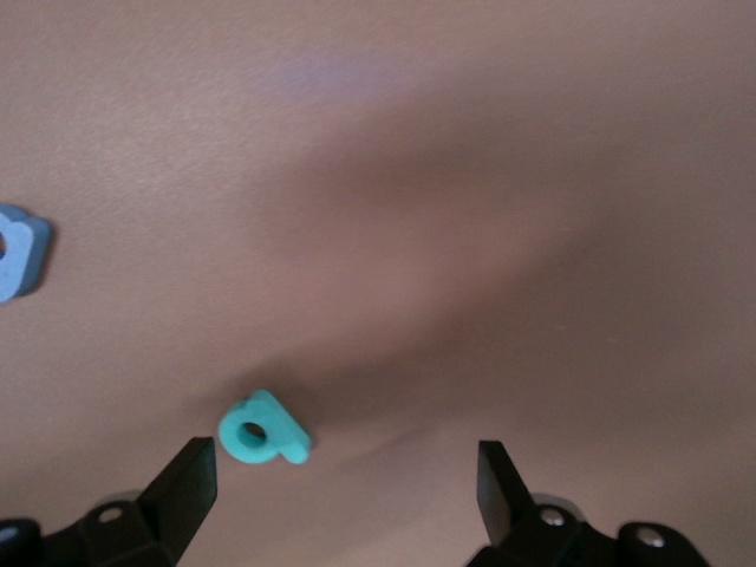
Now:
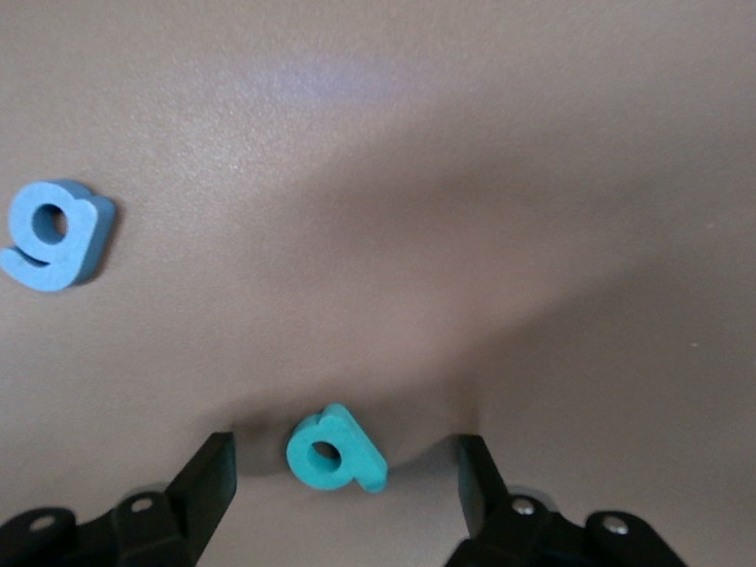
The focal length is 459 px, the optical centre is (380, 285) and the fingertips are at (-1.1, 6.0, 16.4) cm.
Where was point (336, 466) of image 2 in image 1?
[263, 442]
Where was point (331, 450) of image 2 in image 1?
[258, 429]
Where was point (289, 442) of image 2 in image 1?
[220, 424]
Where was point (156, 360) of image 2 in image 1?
[99, 359]
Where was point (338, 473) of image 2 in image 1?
[265, 448]
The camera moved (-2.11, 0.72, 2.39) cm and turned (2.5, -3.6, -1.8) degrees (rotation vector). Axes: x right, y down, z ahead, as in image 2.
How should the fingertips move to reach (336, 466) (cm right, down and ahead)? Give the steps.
Match in image 1: (263, 442)
Lens distortion: small
Corrected for the turn = (263, 442) rotated by (-2.5, 3.6, 1.8) degrees = (287, 459)
Shift in x = 287 - 336 = -49 px
Pixels from centre = 287 - 380 = -93 px
Depth = (focal length * move right - pixels from centre * move ahead) / shift = (459 * (-2.11) - (-93) * 2.39) / (-49) = (-968.49 - (-222.27)) / (-49) = -746.22 / (-49) = 15.2 cm
Right of the camera = (x - centre x) * depth / focal length = (336 - 380) * 15.2 / 459 = -1.5 cm
Down from the camera = (y - centre y) * depth / focal length = (466 - 285) * 15.2 / 459 = 6.0 cm
Offset = (right, down, depth) - fingertips = (-1.5, 6.0, 15.2) - (-1.1, 6.0, 16.4) = (-0.4, 0.0, -1.2) cm
If I closed now, would that point be between the fingertips? yes
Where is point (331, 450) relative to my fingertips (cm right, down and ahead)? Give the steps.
Match in image 1: (258, 429)
Lens distortion: small
Corrected for the turn = (258, 429) rotated by (-2.5, 3.6, 1.8) degrees = (282, 445)
Shift in x = 282 - 331 = -49 px
Pixels from centre = 282 - 380 = -98 px
Depth = (focal length * move right - pixels from centre * move ahead) / shift = (459 * (-2.11) - (-98) * 2.39) / (-49) = (-968.49 - (-234.22)) / (-49) = -734.27 / (-49) = 15.0 cm
Right of the camera = (x - centre x) * depth / focal length = (331 - 380) * 15.0 / 459 = -1.6 cm
Down from the camera = (y - centre y) * depth / focal length = (450 - 285) * 15.0 / 459 = 5.4 cm
Offset = (right, down, depth) - fingertips = (-1.6, 5.4, 15.0) - (-1.1, 6.0, 16.4) = (-0.5, -0.6, -1.4) cm
If I closed now, would that point be between the fingertips? yes
